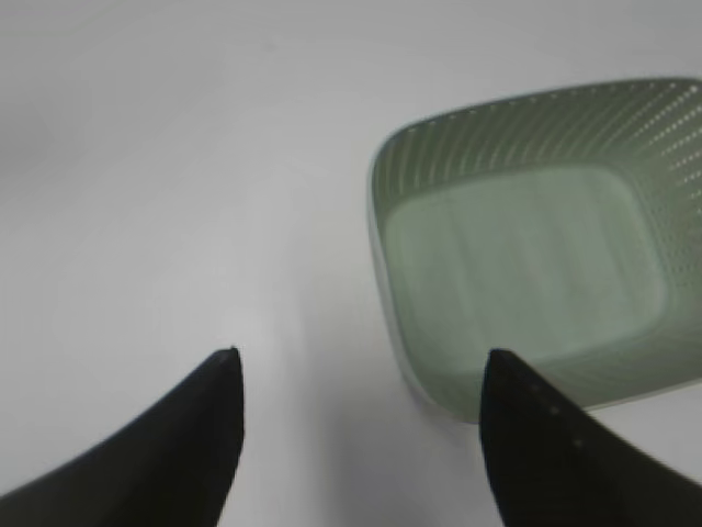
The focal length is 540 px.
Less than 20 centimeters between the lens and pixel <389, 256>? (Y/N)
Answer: N
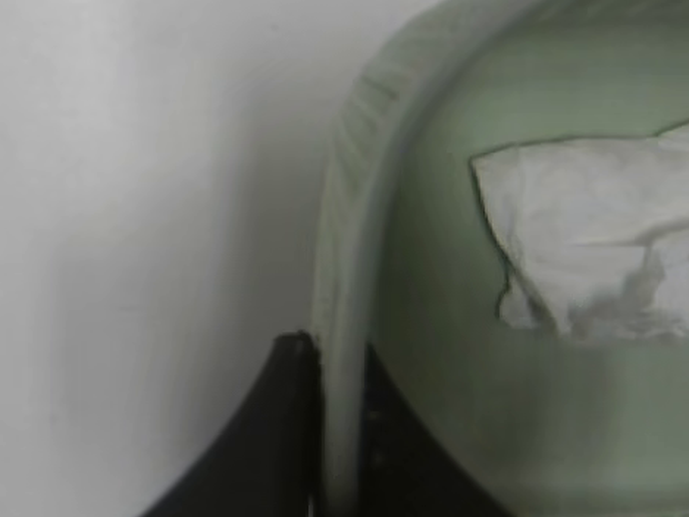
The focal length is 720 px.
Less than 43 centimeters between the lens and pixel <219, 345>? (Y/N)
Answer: Y
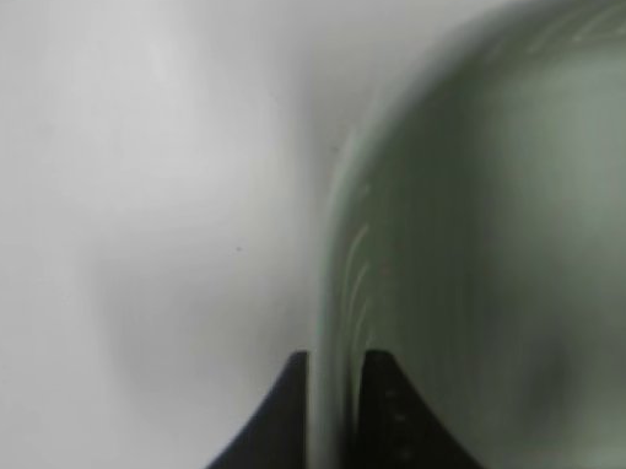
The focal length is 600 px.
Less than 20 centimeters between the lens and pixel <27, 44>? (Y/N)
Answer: Y
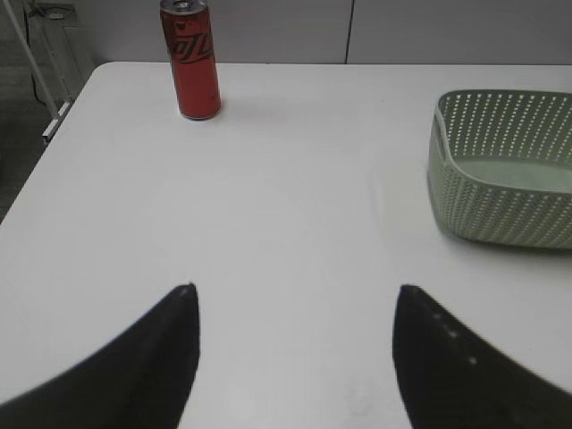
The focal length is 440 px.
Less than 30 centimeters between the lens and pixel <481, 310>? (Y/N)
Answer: N
